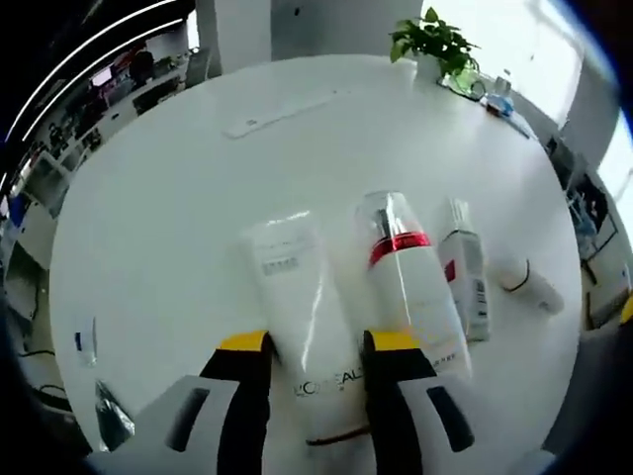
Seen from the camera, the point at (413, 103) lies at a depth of 14.4 in.
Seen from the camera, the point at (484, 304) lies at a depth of 3.9 in.
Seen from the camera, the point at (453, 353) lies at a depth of 3.1 in.
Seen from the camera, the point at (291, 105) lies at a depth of 12.5 in.
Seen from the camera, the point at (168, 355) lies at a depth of 4.1 in.
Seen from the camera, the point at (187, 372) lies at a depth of 3.9 in.
